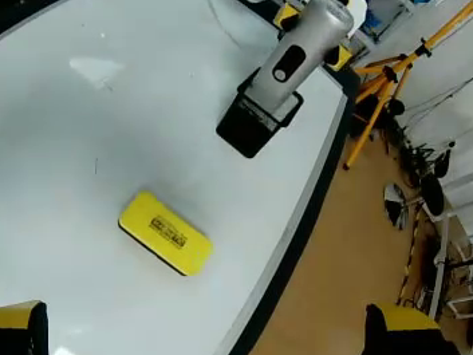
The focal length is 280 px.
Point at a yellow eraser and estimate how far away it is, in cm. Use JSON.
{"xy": [148, 220], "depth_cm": 31.3}
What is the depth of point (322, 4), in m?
0.206
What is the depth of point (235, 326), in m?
0.330
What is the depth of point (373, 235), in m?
1.598
